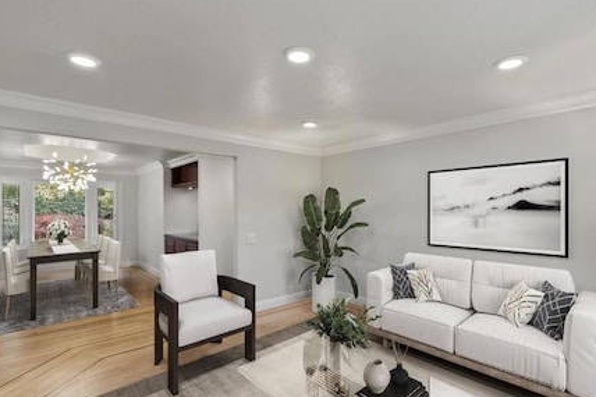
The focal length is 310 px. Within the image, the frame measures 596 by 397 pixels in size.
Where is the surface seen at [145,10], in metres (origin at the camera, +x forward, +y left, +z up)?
(1.72, 0.78, 0.97)

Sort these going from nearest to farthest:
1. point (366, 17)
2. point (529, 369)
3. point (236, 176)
1. point (366, 17)
2. point (529, 369)
3. point (236, 176)

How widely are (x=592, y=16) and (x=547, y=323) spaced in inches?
84.4

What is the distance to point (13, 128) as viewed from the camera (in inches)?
118

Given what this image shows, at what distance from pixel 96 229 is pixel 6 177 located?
193cm

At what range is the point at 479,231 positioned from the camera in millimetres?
3338

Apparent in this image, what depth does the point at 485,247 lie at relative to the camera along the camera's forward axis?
10.8 ft

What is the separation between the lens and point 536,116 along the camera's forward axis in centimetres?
296

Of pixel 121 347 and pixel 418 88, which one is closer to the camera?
pixel 418 88

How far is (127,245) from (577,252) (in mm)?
8641

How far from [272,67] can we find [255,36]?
0.39 m

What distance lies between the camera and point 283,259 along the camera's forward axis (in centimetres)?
482

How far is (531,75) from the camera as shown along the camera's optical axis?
2.33 m

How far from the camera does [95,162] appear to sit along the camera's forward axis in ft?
20.3

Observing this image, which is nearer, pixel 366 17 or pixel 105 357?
pixel 366 17

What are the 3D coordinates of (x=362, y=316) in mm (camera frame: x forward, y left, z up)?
(2181, -478, -853)

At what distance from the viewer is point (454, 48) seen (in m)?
1.97

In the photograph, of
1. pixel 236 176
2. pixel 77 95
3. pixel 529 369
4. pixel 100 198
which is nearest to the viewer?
pixel 529 369

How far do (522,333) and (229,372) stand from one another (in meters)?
2.51

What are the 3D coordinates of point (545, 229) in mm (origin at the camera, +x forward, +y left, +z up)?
(2865, -2425, -301)

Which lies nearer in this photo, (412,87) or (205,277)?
(412,87)

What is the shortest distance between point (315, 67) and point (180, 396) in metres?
2.73

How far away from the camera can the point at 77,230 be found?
7994 millimetres
